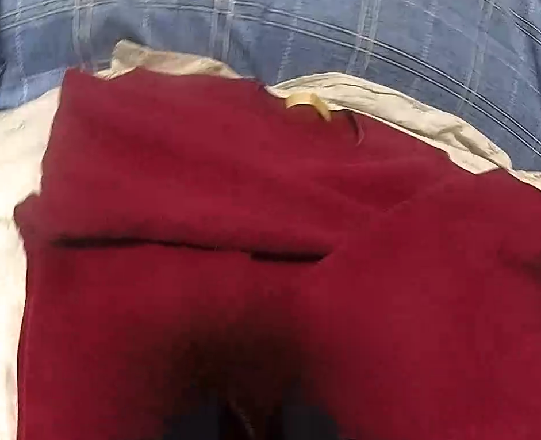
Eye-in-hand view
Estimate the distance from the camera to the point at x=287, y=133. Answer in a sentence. The distance between the lens and the point at x=287, y=133 is 241 millimeters.
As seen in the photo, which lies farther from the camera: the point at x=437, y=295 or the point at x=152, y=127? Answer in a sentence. Between the point at x=437, y=295 and the point at x=152, y=127, the one lying at greater depth is the point at x=152, y=127.
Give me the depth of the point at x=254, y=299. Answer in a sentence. The distance from the camera to the point at x=254, y=299 is 138 millimeters.
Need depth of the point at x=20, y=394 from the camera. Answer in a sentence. From where the picture was taken, the point at x=20, y=394 is about 91 millimeters away.
